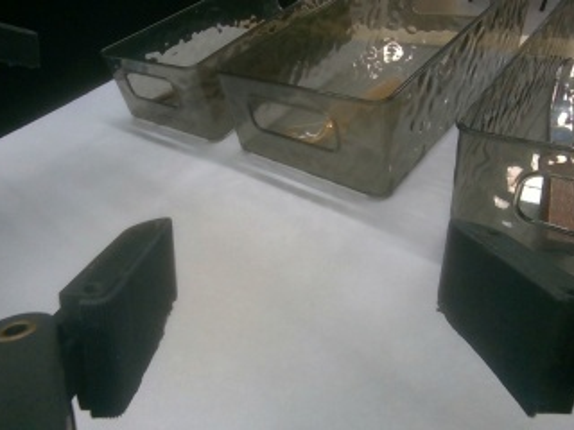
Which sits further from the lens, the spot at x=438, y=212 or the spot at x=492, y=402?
That would be the spot at x=438, y=212.
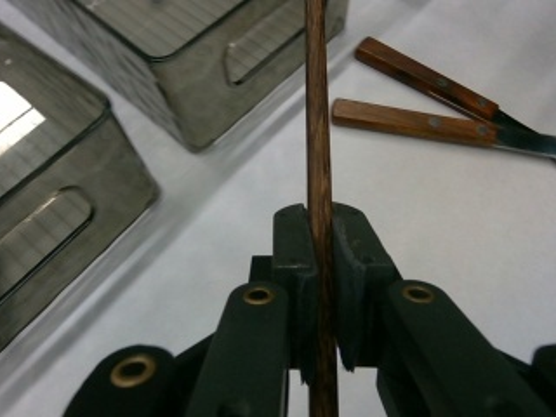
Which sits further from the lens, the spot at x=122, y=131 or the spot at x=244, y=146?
That would be the spot at x=244, y=146.
